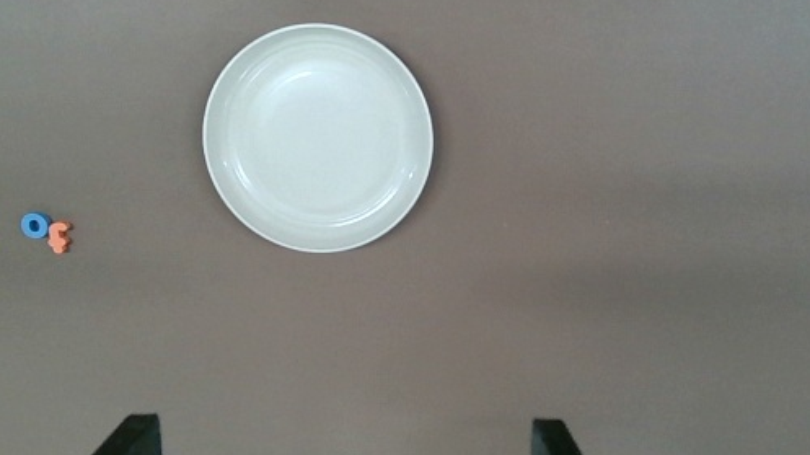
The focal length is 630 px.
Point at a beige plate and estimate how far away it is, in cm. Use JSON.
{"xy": [318, 141], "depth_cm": 56.4}
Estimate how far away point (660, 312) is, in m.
0.600
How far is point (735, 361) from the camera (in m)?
0.610
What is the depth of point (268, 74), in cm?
54.6
